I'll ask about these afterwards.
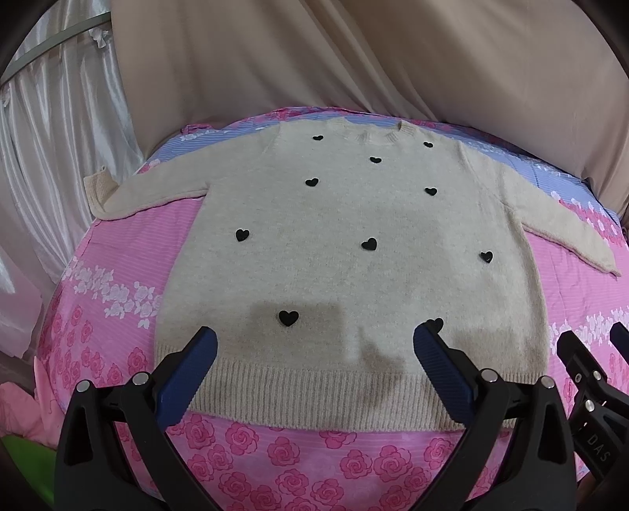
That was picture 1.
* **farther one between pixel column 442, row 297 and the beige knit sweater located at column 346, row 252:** the beige knit sweater located at column 346, row 252
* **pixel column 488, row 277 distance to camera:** 245 millimetres
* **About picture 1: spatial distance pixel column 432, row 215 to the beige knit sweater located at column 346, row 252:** 139 millimetres
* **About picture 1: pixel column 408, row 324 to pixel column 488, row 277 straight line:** 131 millimetres
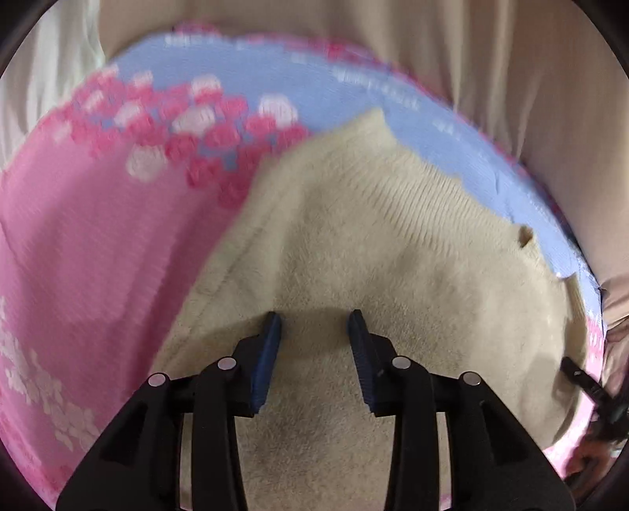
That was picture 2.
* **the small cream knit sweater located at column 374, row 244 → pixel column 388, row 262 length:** 14 millimetres
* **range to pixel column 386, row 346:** 89 millimetres
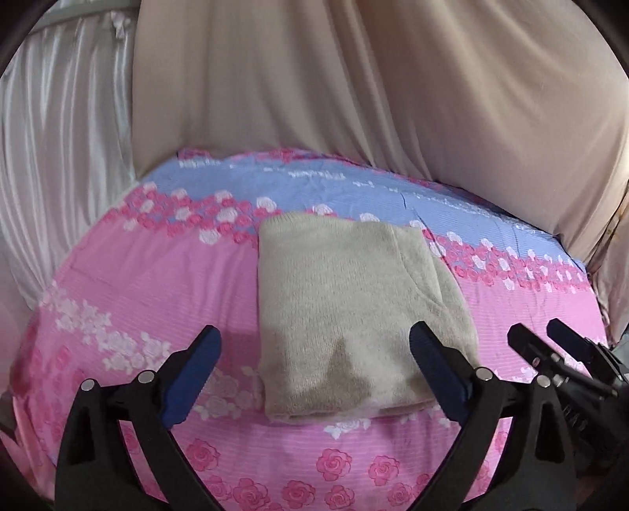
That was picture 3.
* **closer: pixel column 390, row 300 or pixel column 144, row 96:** pixel column 390, row 300
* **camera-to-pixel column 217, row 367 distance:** 229 millimetres
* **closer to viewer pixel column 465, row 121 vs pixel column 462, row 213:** pixel column 465, row 121
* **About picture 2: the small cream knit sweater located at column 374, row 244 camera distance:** 140 millimetres
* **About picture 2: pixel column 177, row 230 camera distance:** 131 millimetres
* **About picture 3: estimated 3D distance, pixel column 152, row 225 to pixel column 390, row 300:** 396 millimetres
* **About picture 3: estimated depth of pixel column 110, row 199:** 377 millimetres
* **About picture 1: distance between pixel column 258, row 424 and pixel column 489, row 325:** 263 millimetres
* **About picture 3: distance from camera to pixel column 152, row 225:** 355 millimetres
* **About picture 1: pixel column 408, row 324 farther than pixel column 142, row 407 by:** 178 millimetres
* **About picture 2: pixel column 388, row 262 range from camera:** 138 millimetres
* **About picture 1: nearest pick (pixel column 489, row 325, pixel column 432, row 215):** pixel column 489, row 325
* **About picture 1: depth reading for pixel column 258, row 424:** 183 millimetres
